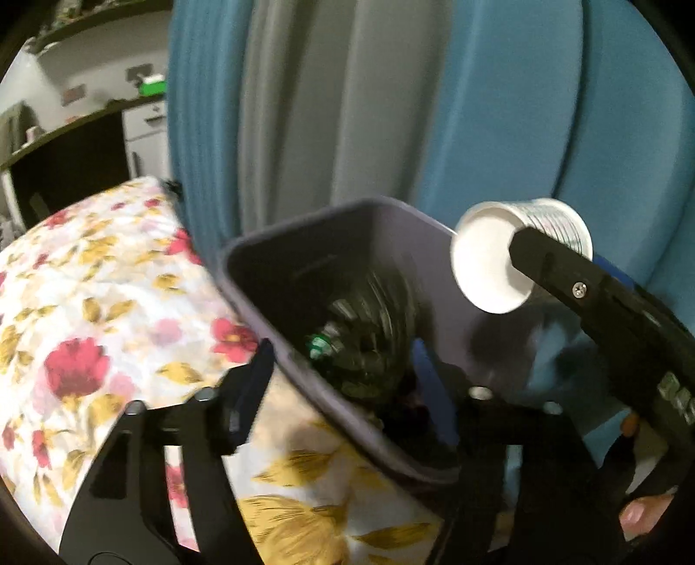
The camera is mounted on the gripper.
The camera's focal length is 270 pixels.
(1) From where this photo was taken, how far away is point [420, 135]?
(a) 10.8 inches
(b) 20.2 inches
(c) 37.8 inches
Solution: (a)
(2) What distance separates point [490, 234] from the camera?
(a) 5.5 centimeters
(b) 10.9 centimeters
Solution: (b)
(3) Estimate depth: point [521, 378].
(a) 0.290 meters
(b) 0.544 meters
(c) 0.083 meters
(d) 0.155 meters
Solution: (d)
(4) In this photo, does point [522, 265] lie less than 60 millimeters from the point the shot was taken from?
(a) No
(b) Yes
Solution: (a)
